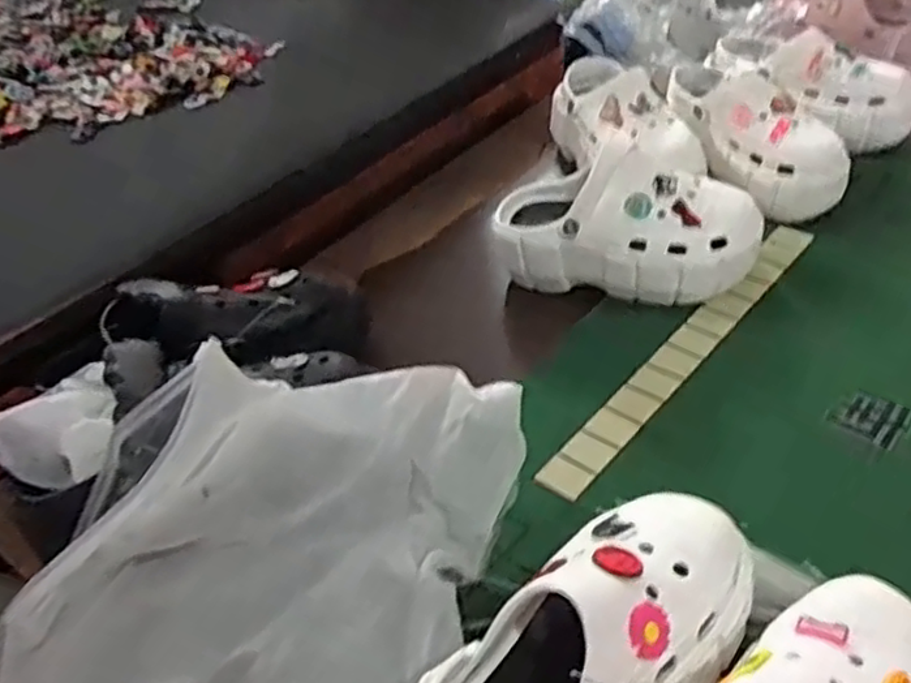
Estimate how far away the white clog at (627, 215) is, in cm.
75.6
